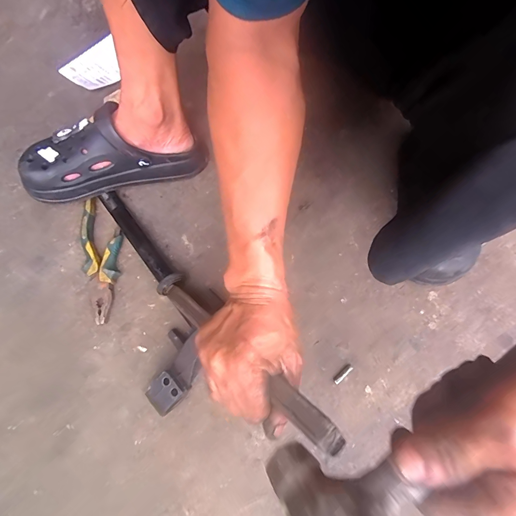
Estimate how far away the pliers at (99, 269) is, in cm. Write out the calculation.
Opposite edges: (95, 198), (95, 322)
Real size across the view ≈ 17.4 cm
Apparent size = 322 − 198 = 124 px
Focal length ≈ 330 px
Distance = focal length × real size ÷ apparent size = 330 × 17.4 ÷ 124 = 46.3 cm
